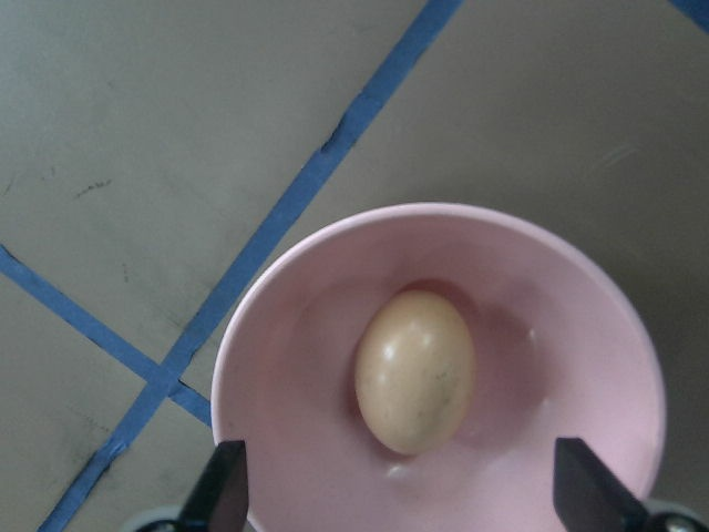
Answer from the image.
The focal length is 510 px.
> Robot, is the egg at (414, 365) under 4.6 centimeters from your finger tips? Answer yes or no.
Yes.
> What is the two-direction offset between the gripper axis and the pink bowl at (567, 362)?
Right: 6.0 centimeters / up: 2.3 centimeters.
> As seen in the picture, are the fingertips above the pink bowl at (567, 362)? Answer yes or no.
No.
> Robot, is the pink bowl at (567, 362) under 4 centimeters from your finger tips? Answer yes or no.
No.
